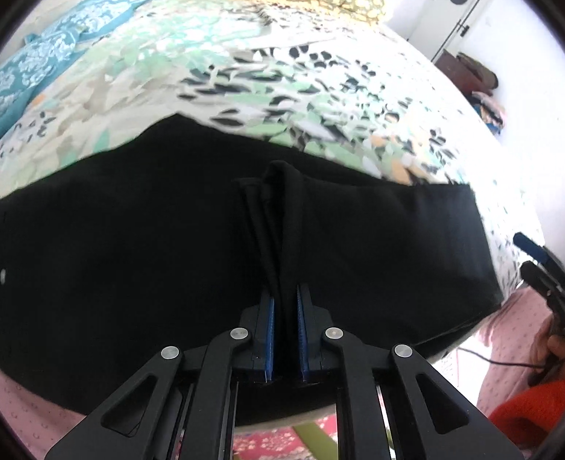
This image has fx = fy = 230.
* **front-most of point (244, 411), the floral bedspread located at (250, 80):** Point (244, 411)
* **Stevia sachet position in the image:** Not in view
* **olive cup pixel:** No olive cup visible
